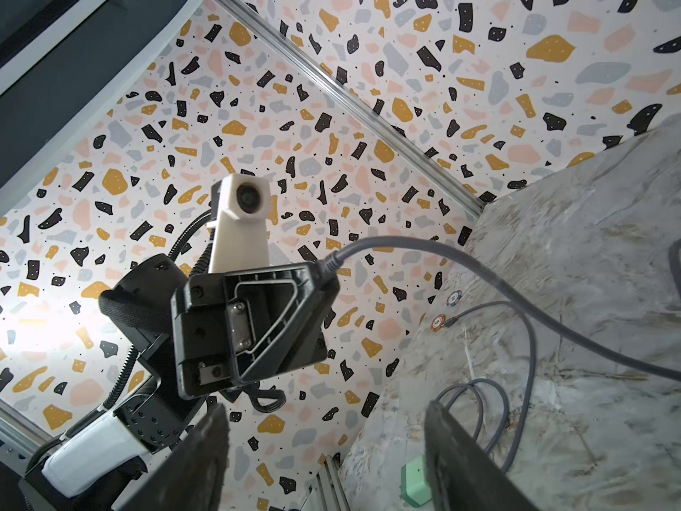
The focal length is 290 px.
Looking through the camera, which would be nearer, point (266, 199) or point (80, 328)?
point (266, 199)

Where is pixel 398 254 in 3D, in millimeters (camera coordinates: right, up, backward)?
(155, 2, -795)

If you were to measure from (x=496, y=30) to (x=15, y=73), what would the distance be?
2.019 m

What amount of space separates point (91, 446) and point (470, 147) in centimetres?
82.4

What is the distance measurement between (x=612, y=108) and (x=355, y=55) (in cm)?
50.9

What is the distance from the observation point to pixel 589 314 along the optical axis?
35.2cm

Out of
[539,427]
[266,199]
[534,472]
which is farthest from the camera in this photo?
[539,427]

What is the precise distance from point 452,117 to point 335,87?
1.064 ft

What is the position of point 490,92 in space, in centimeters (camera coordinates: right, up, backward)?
(29.5, 30.2, -58.3)

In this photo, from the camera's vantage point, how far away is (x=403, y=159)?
830 mm

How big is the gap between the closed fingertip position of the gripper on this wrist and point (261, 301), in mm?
99

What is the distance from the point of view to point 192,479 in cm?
6.9

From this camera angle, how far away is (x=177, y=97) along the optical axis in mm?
732

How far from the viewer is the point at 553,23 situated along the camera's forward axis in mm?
450

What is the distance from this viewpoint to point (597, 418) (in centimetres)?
28.2

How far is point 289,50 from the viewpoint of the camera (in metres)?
0.775

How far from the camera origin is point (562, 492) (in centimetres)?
27.0

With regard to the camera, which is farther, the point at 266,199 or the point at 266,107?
the point at 266,107

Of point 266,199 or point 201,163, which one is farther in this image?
point 201,163

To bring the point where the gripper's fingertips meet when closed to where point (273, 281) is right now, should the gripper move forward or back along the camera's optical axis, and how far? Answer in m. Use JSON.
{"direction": "forward", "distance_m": 0.060}

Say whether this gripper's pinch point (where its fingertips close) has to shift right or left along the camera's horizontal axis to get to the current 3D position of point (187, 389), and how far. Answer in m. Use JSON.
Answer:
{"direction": "left", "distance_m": 0.083}

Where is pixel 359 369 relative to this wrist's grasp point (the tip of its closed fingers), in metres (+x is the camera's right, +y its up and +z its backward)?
(0.049, -0.218, -0.633)

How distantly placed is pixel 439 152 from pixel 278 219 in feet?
1.505

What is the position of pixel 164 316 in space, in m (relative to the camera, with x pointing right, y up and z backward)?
(-0.141, -0.045, -0.223)

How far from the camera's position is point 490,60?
1.764 ft

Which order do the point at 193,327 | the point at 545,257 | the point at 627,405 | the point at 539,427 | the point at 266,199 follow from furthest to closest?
the point at 545,257 → the point at 539,427 → the point at 627,405 → the point at 266,199 → the point at 193,327

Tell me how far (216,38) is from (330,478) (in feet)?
3.457
